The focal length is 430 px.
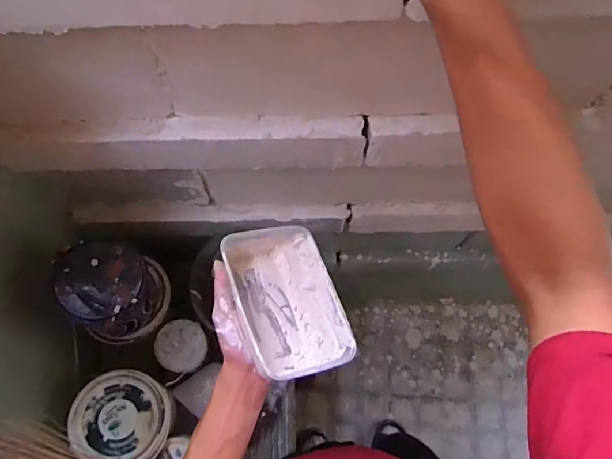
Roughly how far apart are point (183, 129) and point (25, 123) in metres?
0.224

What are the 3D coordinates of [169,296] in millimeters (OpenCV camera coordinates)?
(-290, 143, 887)

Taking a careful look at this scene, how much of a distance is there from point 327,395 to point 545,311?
1.307 meters

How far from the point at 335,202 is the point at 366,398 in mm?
846

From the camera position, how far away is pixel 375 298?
1.693 meters

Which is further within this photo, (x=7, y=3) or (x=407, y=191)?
(x=407, y=191)

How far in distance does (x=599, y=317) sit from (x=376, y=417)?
1.300 metres

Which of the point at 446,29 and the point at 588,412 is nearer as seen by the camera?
the point at 588,412

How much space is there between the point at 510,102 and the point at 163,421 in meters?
0.787

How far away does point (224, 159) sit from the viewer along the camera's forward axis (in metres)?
0.670

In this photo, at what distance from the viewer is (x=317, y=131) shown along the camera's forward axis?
640 mm

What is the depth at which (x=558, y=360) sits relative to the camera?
258 millimetres

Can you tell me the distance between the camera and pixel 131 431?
76.4cm

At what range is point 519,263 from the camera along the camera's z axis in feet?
1.004

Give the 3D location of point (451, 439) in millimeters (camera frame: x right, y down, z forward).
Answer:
(487, 707, 1422)

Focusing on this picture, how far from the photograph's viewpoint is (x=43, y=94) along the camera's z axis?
0.585 metres

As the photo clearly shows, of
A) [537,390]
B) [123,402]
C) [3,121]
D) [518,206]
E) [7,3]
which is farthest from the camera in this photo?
[123,402]

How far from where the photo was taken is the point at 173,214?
2.939 feet

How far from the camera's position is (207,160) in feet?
2.241

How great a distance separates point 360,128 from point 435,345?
3.893ft

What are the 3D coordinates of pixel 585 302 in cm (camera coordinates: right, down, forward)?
(18.0, 4.7, 27.9)

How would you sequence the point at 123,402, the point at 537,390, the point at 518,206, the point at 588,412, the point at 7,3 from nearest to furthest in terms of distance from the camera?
1. the point at 588,412
2. the point at 537,390
3. the point at 518,206
4. the point at 7,3
5. the point at 123,402

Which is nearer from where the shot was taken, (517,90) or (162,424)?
(517,90)
